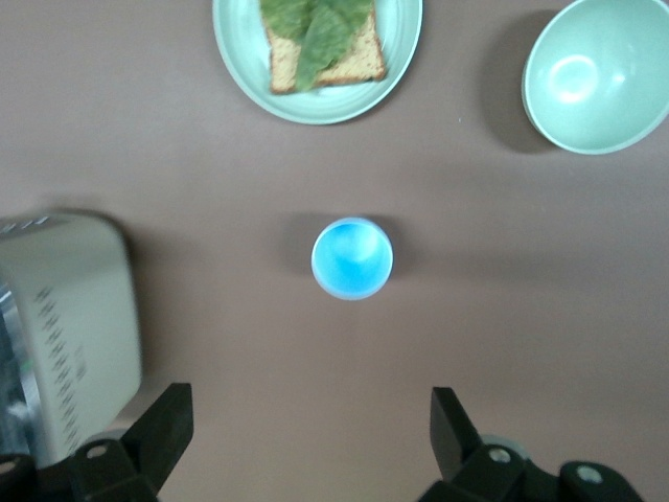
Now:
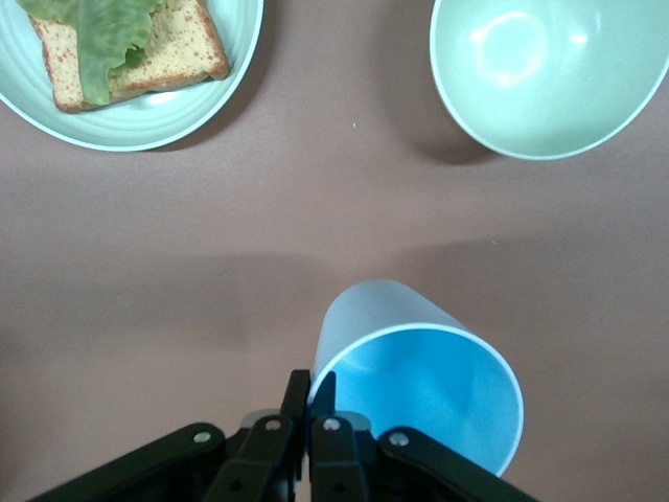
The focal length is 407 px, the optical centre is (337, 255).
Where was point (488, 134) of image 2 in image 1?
[552, 134]
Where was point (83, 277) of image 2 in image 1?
[256, 208]
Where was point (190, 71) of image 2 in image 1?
[363, 75]
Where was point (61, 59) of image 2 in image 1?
[279, 60]
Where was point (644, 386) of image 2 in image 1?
[637, 323]
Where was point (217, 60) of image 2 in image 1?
[382, 70]
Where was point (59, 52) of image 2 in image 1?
[279, 56]
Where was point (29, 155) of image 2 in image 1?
[236, 120]
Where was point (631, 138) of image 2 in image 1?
[648, 145]
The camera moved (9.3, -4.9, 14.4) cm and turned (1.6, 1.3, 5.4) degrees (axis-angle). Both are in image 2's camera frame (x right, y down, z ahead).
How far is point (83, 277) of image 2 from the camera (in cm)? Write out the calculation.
Match in image 1: (256, 208)
Lens distortion: small
Without the rotation = (256, 208) rotated by (-1.6, -1.3, -5.4) degrees = (243, 228)
Shift in x = 243 - 83 = 160 px
Pixels from centre = 243 - 337 = -94 px
Depth = (focal length * move right - pixels from centre * move ahead) / shift = (407 * 9.3 - (-94) * 14.4) / 160 = (3785.1 - (-1353.6)) / 160 = 5138.7 / 160 = 32.1 cm
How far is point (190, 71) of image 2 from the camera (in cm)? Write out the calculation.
Match in image 1: (363, 75)
Lens distortion: small
Without the rotation = (363, 75) rotated by (-1.6, -1.3, -5.4) degrees = (337, 87)
Shift in x = 337 - 190 = 147 px
Pixels from centre = 337 - 337 = 0 px
Depth = (focal length * move right - pixels from centre * move ahead) / shift = (407 * 9.3 - 0 * 14.4) / 147 = (3785.1 - 0) / 147 = 3785.1 / 147 = 25.7 cm
